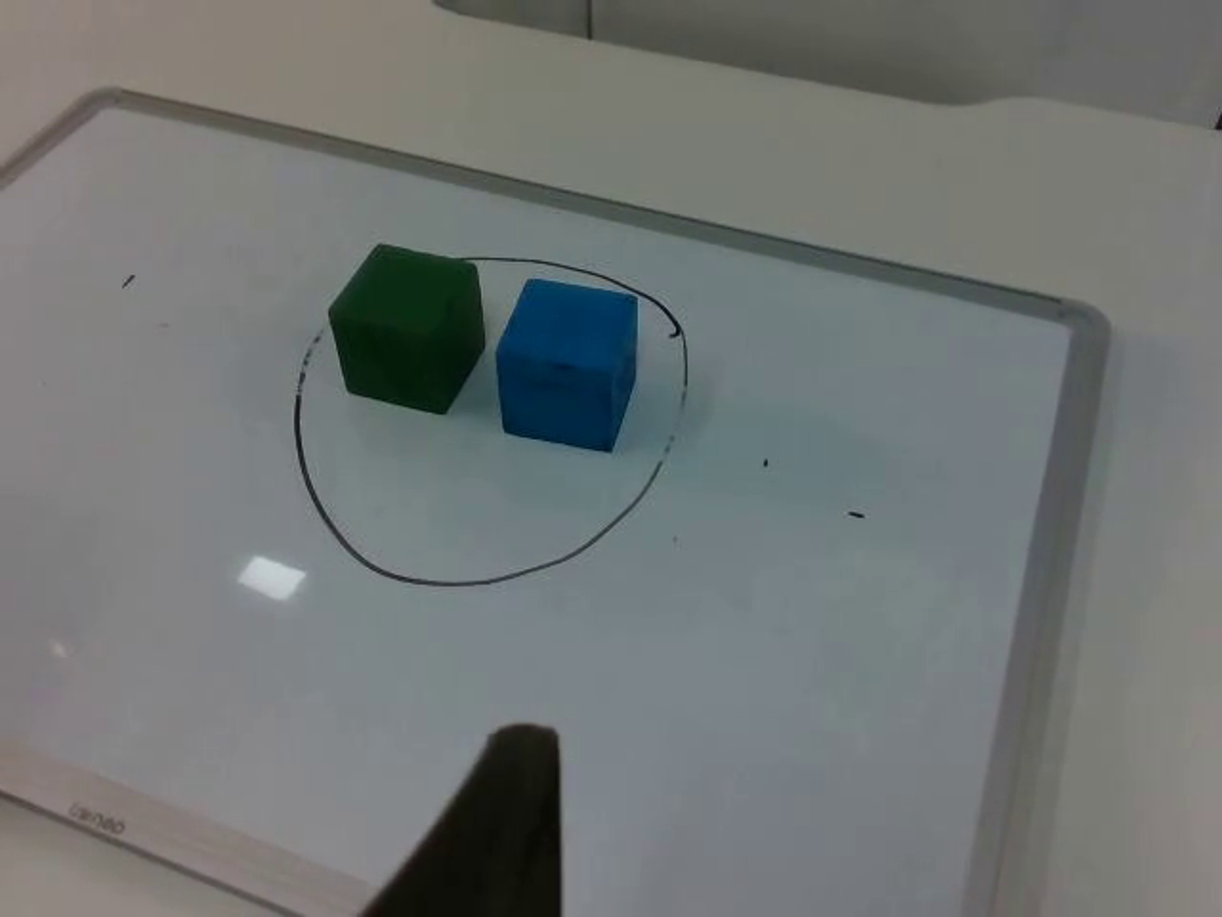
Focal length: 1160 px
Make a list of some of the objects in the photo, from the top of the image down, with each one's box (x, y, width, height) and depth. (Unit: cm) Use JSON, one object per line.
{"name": "whiteboard", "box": [0, 94, 1107, 823], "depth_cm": 44.3}
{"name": "green cube", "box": [328, 245, 157, 170], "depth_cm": 47.9}
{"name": "blue cube", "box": [496, 279, 142, 172], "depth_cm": 46.8}

